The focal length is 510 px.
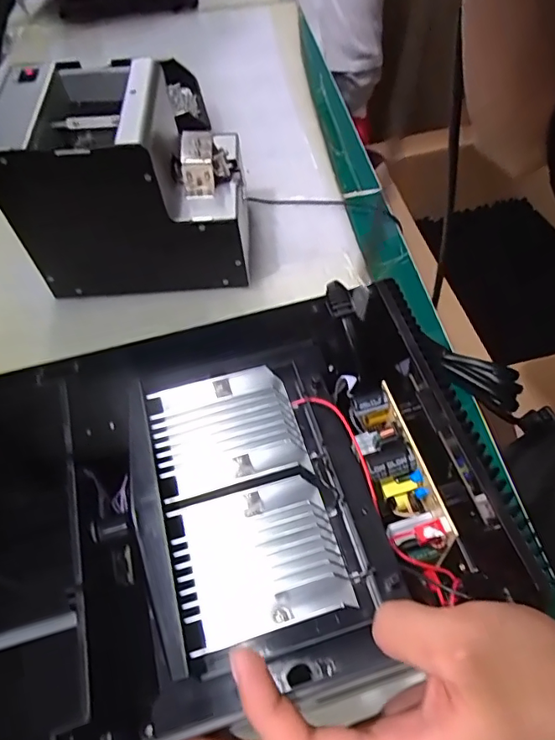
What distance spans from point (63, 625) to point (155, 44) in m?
0.802

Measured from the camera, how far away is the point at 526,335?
1051 millimetres

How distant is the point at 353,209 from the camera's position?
563 millimetres

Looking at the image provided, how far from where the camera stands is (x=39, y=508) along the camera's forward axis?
0.360 meters

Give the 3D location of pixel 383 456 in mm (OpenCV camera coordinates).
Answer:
(60, 51, 273)

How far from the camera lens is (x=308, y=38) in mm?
808

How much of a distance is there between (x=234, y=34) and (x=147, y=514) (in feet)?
2.503

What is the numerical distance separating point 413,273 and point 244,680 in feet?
1.395

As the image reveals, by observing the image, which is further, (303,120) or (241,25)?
(241,25)

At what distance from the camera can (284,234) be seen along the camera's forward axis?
54.5 centimetres

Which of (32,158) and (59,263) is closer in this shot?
(32,158)

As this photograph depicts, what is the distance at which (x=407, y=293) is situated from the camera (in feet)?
1.642

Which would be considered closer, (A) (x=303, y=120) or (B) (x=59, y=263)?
(B) (x=59, y=263)

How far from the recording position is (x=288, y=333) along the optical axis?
318 millimetres

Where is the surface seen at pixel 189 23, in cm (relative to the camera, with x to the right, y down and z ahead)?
(-11.7, -48.2, 82.5)

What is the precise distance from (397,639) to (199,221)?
0.365 meters

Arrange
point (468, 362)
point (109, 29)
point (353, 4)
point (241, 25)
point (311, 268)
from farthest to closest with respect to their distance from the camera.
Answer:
1. point (353, 4)
2. point (109, 29)
3. point (241, 25)
4. point (311, 268)
5. point (468, 362)

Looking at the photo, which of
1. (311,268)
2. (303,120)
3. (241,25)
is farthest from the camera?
(241,25)

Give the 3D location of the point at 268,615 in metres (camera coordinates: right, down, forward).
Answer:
(-0.003, 0.115, 0.224)

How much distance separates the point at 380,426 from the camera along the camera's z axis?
31.0 cm

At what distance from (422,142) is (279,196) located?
80.3cm

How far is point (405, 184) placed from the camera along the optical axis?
123.2cm

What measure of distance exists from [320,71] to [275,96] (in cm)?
9.5
